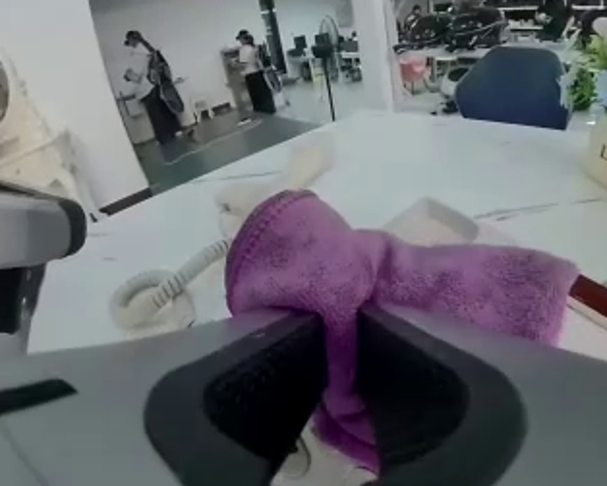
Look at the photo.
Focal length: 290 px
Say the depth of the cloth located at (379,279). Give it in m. 0.109
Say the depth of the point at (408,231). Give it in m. 0.170
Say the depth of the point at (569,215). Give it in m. 0.213
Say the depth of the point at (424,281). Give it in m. 0.104
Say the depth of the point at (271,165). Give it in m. 0.488
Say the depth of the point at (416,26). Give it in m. 1.570
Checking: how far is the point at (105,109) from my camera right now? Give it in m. 1.882
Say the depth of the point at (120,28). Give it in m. 3.223
